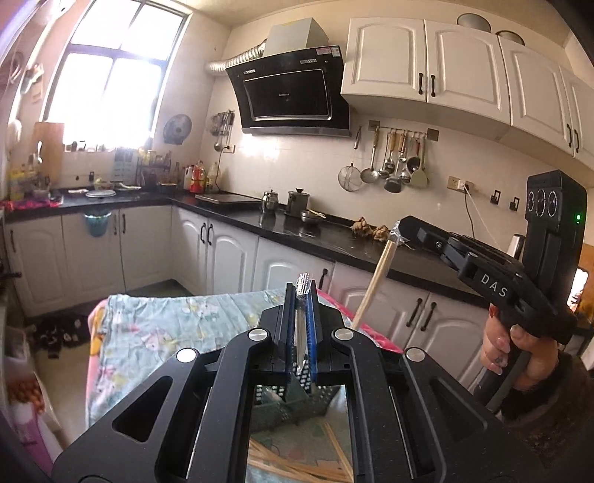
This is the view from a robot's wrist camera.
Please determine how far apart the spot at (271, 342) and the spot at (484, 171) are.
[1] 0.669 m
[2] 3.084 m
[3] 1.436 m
3
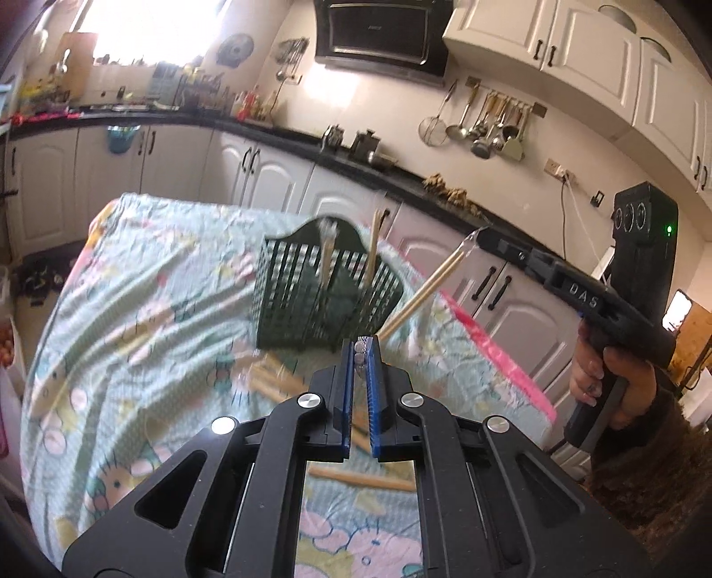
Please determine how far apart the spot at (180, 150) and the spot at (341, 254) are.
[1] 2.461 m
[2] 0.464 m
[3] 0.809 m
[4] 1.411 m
4
